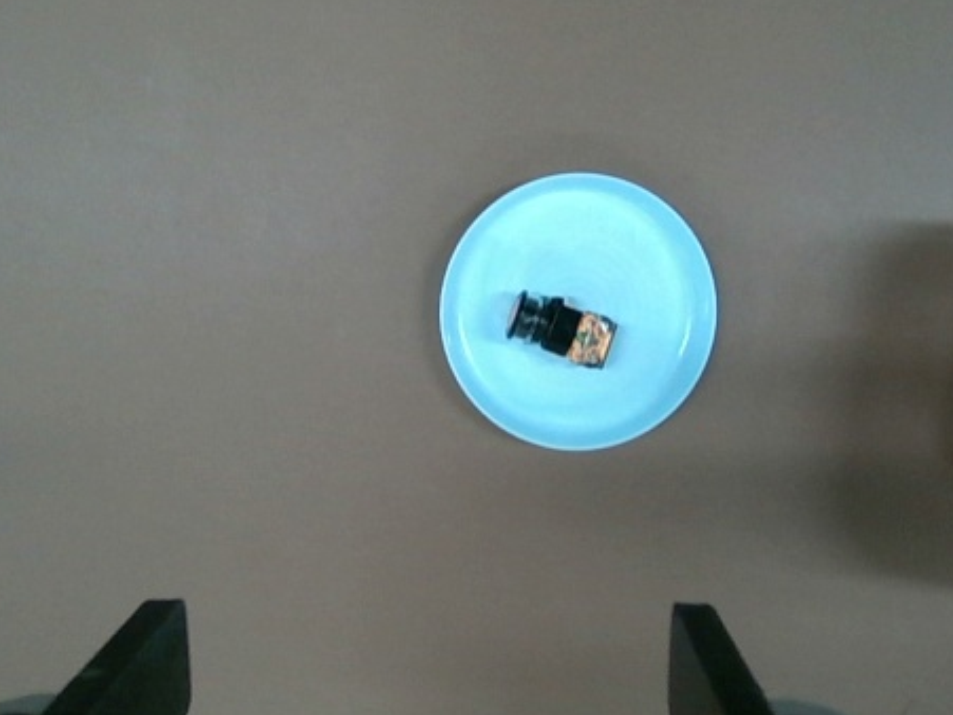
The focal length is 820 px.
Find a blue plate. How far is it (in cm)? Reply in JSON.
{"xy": [592, 240], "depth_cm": 55.6}
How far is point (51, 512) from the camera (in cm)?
56.9
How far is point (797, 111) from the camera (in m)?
0.558
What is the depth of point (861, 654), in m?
0.592
